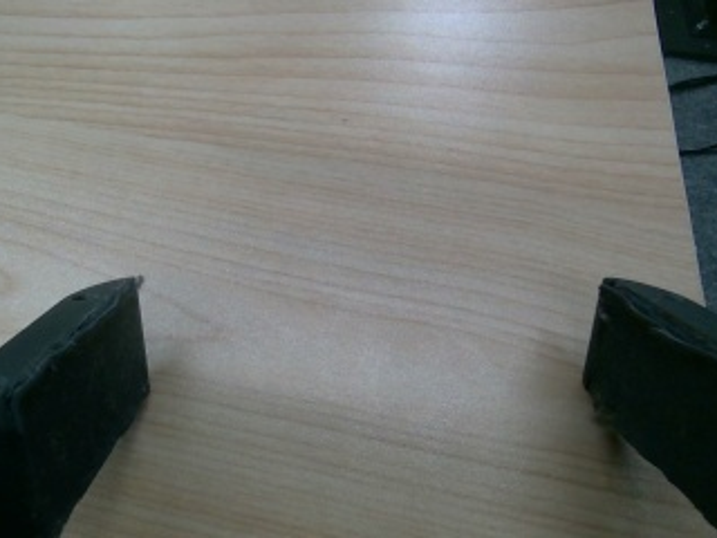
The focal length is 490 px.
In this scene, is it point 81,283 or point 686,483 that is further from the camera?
point 81,283

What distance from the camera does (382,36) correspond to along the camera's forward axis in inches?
5.84

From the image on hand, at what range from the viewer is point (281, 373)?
9.9 cm

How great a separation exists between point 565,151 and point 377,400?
8.3cm

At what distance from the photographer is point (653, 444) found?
0.251ft

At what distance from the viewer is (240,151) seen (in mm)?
125

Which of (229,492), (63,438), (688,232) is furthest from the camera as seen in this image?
(688,232)

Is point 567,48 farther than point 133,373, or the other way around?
point 567,48

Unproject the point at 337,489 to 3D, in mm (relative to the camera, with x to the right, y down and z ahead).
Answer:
(-4, 41, 90)

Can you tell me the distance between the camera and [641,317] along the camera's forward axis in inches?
3.03

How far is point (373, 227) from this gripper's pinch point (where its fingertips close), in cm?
1.9

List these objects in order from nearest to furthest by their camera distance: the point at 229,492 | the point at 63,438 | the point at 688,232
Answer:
the point at 63,438, the point at 229,492, the point at 688,232

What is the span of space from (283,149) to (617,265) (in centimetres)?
8.5

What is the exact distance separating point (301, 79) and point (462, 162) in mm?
52

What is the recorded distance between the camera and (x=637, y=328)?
0.08 meters

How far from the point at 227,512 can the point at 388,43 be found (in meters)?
0.13

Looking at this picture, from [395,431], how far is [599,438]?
40mm

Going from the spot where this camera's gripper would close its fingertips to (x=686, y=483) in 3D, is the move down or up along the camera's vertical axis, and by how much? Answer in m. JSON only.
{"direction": "down", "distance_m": 0.021}

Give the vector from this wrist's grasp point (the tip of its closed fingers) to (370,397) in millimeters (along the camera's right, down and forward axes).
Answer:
(2, 17, -14)

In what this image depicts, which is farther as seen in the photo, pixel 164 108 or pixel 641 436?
pixel 164 108

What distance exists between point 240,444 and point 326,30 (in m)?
0.12

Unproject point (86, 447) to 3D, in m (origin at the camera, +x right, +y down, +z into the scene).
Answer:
(-0.040, 0.026, 0.068)

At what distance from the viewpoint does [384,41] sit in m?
0.15

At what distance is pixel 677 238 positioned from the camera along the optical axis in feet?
0.40

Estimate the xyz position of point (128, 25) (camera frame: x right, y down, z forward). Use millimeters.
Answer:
(-72, -76, 146)

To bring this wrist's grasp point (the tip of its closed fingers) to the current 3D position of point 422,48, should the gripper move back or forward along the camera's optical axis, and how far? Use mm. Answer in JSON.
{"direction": "forward", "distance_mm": 34}

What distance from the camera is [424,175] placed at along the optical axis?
12.5 cm
